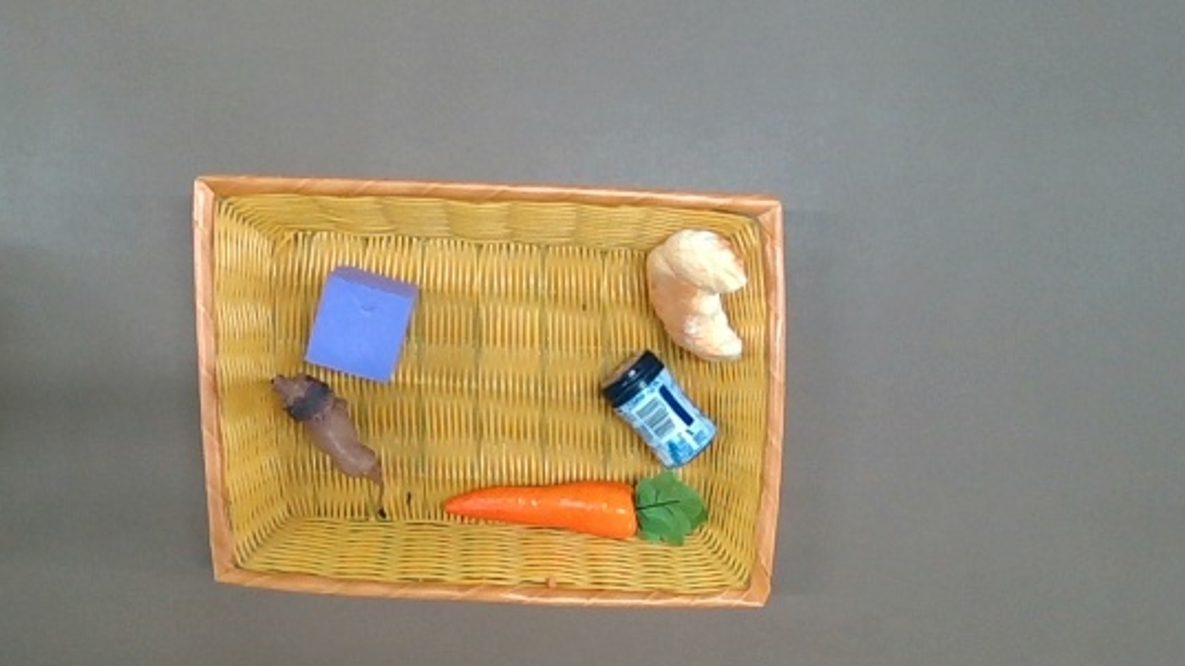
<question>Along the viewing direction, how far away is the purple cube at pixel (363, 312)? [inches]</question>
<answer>~22.6 in</answer>
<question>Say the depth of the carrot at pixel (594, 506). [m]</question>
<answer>~0.622 m</answer>
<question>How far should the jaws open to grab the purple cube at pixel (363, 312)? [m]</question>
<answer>~0.061 m</answer>
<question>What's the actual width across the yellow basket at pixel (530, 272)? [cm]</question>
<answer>~28.3 cm</answer>
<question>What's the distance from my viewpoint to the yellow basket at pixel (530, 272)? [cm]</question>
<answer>~62.3 cm</answer>
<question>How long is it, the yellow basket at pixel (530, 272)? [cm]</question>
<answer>~39.7 cm</answer>
